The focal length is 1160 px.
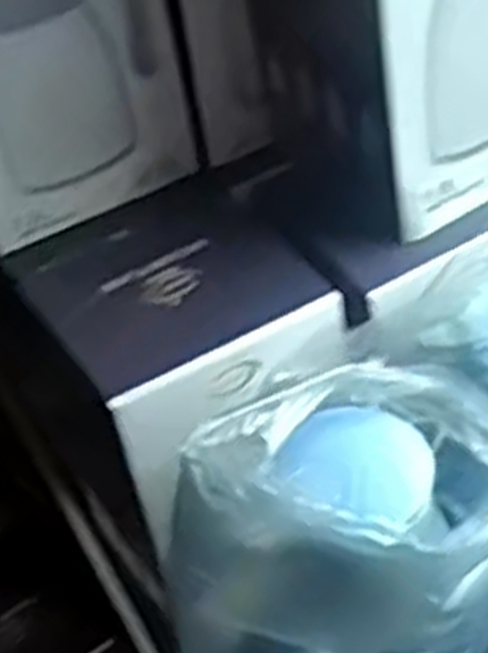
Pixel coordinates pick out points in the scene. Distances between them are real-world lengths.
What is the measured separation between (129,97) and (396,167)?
190 millimetres

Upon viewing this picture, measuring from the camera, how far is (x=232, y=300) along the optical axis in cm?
71.0

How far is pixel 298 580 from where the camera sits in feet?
1.898

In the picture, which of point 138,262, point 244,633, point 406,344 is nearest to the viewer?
point 244,633

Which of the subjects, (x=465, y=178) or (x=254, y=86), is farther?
(x=254, y=86)

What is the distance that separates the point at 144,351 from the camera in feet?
2.252

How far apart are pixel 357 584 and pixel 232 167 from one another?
0.346m

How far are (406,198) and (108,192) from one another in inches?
8.31

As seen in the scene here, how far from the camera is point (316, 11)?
756 millimetres

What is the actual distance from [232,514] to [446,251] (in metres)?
0.304

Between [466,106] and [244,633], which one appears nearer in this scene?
[244,633]

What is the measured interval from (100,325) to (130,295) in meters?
0.029

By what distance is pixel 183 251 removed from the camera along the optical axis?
74.2 cm

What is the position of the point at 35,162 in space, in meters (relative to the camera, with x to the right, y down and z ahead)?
(-0.137, -0.107, 0.760)

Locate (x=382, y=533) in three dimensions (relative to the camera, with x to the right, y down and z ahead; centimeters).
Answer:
(5.4, 8.1, 45.3)

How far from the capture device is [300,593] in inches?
22.88

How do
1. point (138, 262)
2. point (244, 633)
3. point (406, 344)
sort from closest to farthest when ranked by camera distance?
1. point (244, 633)
2. point (406, 344)
3. point (138, 262)

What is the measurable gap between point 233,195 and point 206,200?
0.019 m

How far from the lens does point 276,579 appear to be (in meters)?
0.578

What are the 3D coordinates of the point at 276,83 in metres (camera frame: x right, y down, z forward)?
(0.022, -0.164, 0.788)

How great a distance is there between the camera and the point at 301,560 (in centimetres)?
57.5

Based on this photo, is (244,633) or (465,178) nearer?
(244,633)

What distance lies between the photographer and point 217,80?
789mm
